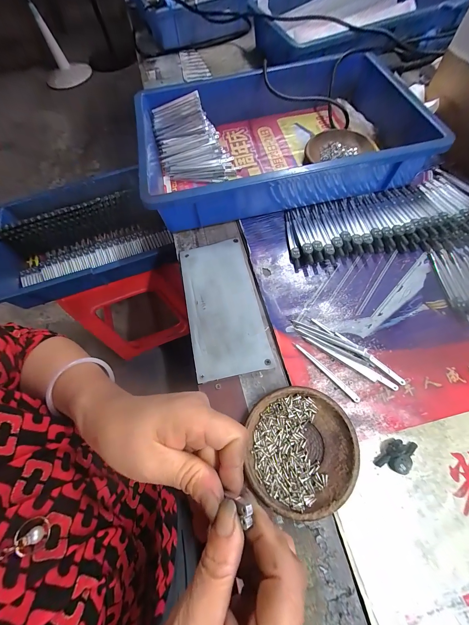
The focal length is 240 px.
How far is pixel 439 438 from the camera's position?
0.254 m

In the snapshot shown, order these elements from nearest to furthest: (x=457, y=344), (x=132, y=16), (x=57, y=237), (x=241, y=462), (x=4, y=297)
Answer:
(x=241, y=462) → (x=457, y=344) → (x=4, y=297) → (x=57, y=237) → (x=132, y=16)

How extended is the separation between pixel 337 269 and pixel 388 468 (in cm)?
24.1

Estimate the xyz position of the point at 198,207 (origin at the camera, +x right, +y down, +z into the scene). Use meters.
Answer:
(-0.050, -0.147, 0.340)

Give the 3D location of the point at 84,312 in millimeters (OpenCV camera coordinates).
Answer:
(-378, 0, 612)

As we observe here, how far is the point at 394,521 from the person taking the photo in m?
0.229

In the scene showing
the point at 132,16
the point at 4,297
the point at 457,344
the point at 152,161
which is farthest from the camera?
the point at 132,16

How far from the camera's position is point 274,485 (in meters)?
0.237

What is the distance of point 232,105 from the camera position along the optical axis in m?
0.461

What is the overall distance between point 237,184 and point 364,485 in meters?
0.368

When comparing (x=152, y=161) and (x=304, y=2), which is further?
(x=304, y=2)

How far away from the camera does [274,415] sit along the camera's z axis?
0.263 meters

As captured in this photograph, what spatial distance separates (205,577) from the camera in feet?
0.423

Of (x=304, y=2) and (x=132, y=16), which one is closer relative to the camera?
(x=304, y=2)

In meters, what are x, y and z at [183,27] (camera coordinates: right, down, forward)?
(-0.121, -0.674, 0.574)

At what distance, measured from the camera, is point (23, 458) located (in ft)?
0.613

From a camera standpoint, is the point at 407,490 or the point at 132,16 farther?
the point at 132,16

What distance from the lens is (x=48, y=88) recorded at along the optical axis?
1.659m

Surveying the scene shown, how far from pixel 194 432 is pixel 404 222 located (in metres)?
0.392

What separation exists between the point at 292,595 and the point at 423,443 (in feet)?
0.715

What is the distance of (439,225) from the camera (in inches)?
13.71

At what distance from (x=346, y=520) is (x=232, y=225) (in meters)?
0.391

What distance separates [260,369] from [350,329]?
5.00 inches
